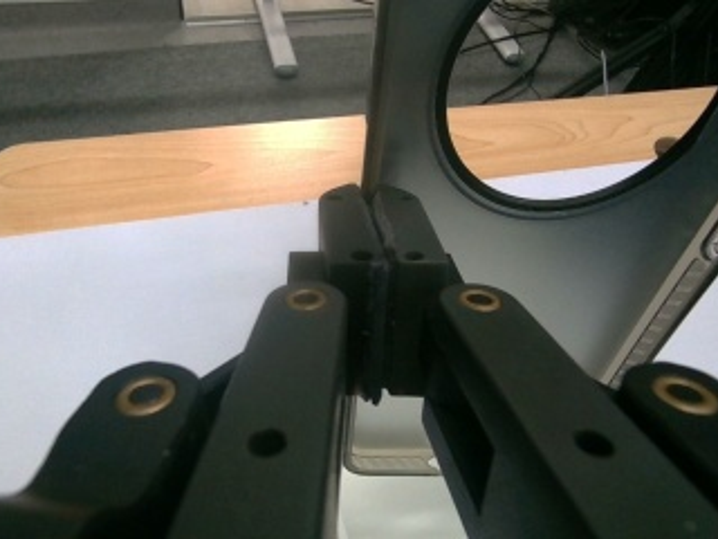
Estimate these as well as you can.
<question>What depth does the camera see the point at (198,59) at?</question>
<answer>Approx. 1.346 metres.</answer>
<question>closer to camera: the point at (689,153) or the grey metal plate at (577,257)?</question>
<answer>The point at (689,153).</answer>
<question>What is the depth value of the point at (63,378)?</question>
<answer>Approx. 0.228 metres.</answer>
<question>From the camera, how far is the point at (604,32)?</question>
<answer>Approx. 1.609 metres.</answer>
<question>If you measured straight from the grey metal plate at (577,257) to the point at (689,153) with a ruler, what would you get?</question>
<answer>Approx. 0.038 metres.</answer>
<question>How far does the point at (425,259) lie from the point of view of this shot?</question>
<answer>Approx. 0.086 metres.</answer>
